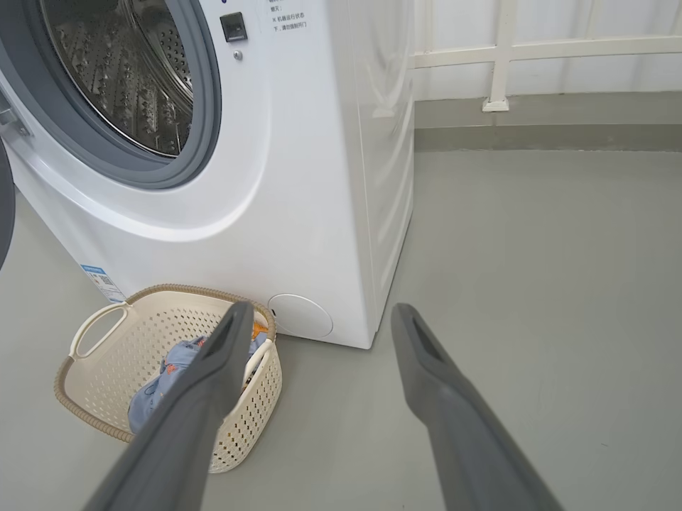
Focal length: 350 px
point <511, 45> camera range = 95.0 cm.
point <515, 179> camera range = 90.0 cm.
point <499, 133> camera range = 99.7 cm.
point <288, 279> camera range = 48.9 cm.
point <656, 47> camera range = 85.6 cm.
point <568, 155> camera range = 95.5 cm.
